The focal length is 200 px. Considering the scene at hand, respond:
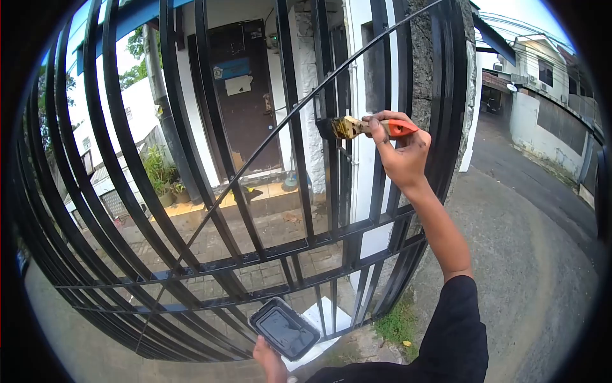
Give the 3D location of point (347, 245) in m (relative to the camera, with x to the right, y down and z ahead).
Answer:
(0.118, 0.162, 0.614)

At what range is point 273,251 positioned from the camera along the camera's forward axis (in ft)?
1.671

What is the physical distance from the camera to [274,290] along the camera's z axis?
0.645 meters

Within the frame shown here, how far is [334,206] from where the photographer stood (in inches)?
18.17

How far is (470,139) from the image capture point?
10.242 ft

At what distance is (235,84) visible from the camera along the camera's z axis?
212.9 cm

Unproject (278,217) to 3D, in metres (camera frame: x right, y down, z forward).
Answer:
(-0.440, 0.294, 2.649)

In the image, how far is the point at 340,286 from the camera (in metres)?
1.667

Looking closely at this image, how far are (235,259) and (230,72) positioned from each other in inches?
96.87

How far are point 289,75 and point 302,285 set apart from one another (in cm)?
211.3

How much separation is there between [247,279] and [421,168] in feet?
6.485

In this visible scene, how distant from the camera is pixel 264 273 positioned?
184.6 centimetres

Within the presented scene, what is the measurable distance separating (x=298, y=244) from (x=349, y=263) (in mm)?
223

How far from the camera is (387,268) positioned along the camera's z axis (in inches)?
41.44

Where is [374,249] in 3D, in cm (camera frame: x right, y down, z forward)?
(26.8, 22.4, 77.5)

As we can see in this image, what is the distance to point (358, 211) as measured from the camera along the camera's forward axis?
123.6cm
